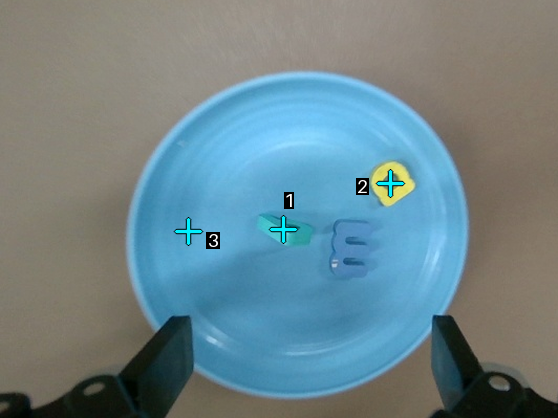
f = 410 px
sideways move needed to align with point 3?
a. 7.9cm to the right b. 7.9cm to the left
b
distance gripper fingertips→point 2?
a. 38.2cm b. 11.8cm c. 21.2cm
b
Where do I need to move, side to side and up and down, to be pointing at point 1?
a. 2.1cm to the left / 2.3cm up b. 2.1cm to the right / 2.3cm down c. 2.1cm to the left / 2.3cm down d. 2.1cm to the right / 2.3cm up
a
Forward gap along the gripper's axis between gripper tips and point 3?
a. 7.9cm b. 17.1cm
a
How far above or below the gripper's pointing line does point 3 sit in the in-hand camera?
2.0cm up
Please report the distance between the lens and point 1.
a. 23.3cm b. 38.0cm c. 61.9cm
a
